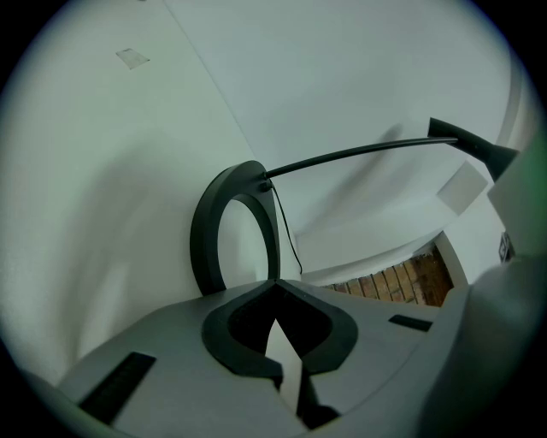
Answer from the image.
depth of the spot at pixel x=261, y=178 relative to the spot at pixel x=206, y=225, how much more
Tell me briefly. The spot at pixel x=261, y=178 is farther by 0.096m.
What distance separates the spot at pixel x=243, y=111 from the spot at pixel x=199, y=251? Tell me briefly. It comes to 0.225m.
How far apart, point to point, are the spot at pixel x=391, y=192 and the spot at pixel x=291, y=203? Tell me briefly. approx 0.331m
